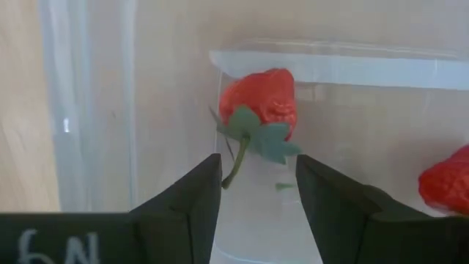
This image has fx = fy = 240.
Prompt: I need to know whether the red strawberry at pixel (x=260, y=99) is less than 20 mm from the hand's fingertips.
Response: Nope

